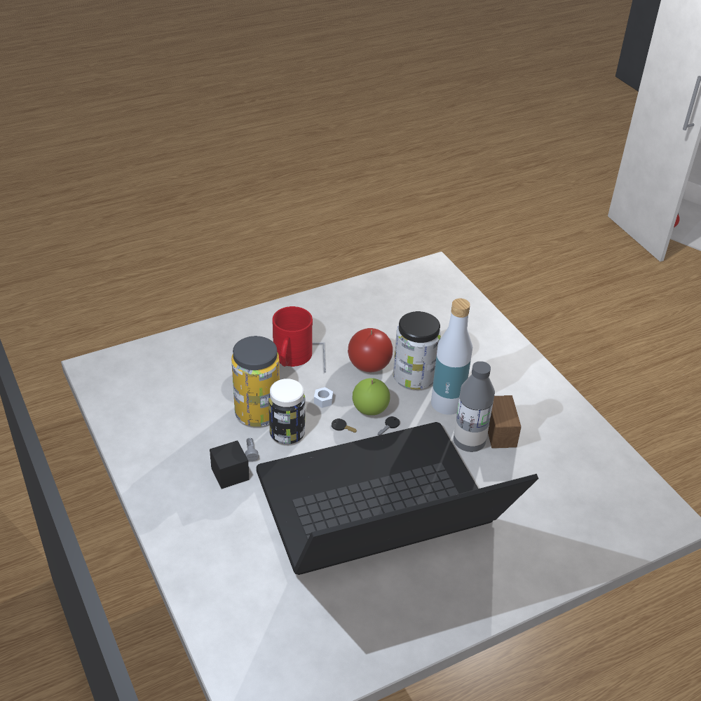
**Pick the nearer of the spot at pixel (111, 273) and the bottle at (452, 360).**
The bottle at (452, 360)

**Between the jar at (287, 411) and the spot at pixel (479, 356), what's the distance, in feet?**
Roughly 1.4 feet

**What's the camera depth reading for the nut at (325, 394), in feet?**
Roughly 5.8 feet

